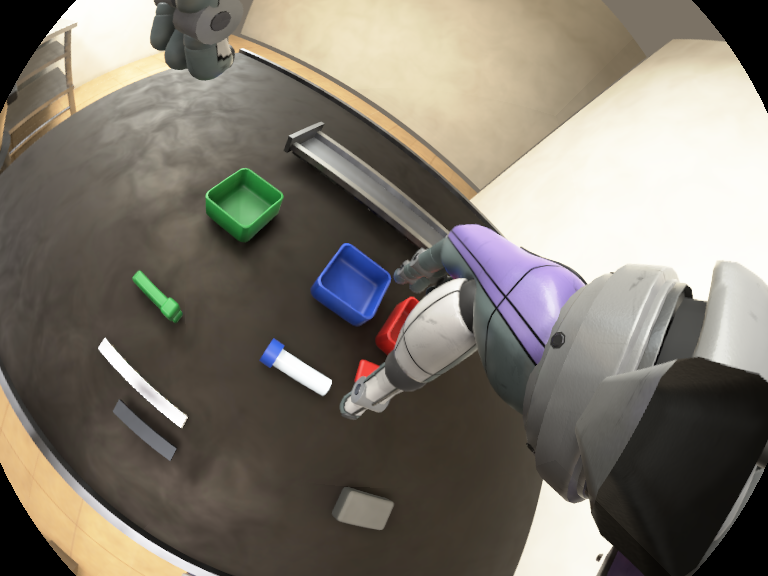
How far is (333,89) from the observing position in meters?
2.307

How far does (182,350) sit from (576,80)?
3513mm

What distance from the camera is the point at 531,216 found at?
128.8 cm

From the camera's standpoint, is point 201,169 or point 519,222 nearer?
point 201,169

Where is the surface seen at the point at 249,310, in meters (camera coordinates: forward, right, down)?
(0.243, -0.142, 0.024)

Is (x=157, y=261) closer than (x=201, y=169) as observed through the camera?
Yes

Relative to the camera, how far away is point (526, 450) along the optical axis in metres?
0.378

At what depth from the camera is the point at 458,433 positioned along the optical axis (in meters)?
0.317

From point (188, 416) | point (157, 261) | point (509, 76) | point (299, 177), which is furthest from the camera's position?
point (509, 76)

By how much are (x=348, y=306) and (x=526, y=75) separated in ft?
10.454

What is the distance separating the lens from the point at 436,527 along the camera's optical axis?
0.231 m

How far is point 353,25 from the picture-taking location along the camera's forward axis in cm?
187.1

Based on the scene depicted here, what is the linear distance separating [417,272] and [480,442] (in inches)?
12.64

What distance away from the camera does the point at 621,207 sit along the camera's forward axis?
2.248 ft

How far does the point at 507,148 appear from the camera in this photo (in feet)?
8.223

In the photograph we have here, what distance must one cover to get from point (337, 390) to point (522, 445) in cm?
39.3

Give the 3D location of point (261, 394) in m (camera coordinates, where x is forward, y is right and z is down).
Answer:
(0.215, -0.121, 0.105)

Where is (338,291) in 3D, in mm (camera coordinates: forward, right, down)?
(309, -56, 4)

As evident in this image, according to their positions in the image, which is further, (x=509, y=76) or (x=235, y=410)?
(x=509, y=76)

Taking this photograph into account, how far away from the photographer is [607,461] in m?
0.010

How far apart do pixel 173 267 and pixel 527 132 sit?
10.899 ft

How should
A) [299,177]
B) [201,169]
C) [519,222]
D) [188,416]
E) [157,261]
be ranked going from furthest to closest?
[519,222] > [299,177] > [201,169] > [157,261] > [188,416]

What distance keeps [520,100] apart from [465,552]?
3386mm
